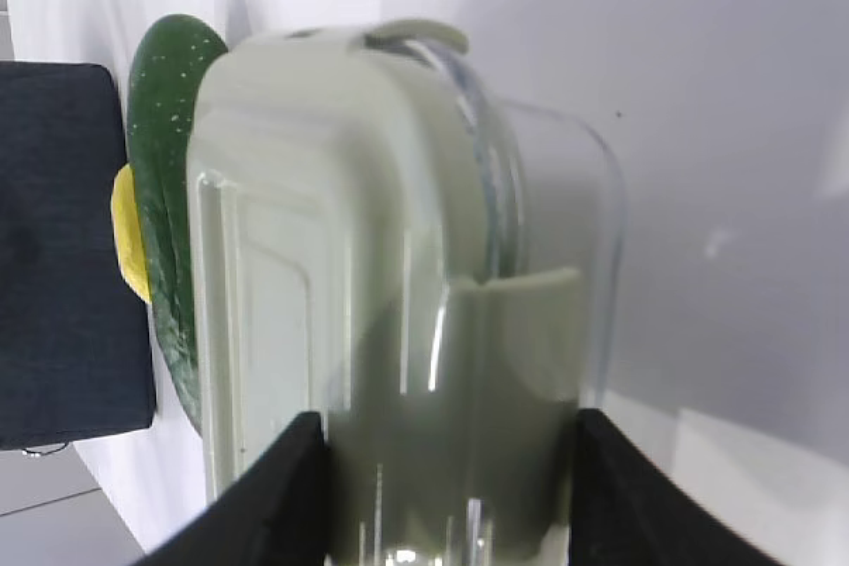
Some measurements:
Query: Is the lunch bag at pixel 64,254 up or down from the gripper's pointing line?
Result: down
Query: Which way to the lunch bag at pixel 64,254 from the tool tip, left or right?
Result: left
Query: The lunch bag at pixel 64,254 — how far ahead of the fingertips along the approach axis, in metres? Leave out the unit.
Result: 0.295
